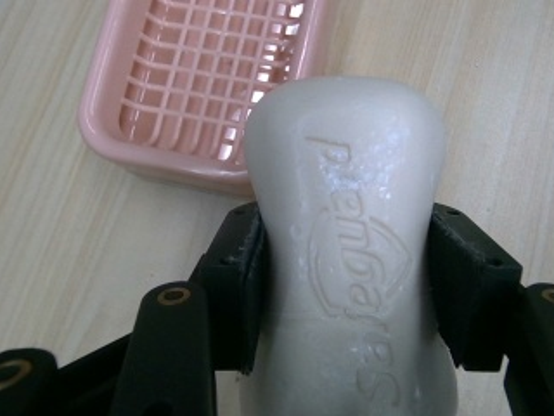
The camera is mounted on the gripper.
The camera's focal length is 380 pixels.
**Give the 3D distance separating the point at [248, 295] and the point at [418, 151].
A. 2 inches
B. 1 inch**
A

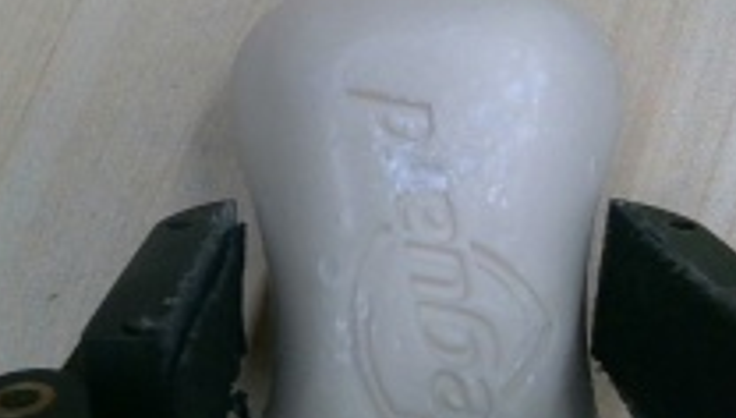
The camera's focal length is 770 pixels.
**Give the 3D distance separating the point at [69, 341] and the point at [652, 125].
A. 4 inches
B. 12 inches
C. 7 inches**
A

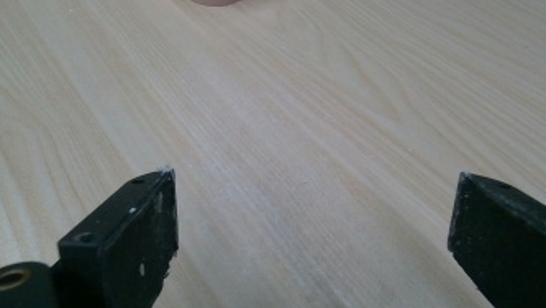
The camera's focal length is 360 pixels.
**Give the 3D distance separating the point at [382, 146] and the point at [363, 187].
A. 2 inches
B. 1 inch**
B

